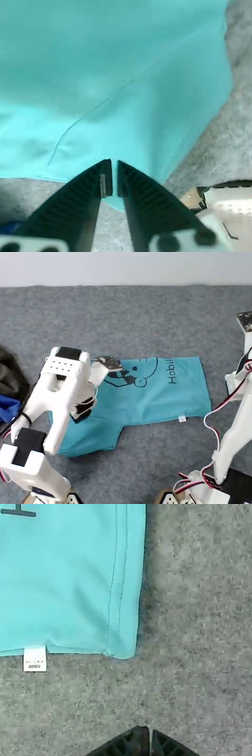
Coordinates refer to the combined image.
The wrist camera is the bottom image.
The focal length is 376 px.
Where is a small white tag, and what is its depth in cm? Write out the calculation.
Location: (34, 660)
Opposite edges: (22, 658), (46, 658)
Size in pixels = 46 - 22 = 24 px
Actual size ≈ 1.5 cm
Distance from the camera = focal length · actual size / size in pixels = 376 · 1.5 / 24 = 23.5 cm
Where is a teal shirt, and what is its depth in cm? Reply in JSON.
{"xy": [8, 576], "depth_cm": 22.9}
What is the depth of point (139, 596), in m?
0.23
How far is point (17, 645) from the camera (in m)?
0.24
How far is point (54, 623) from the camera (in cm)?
23.3
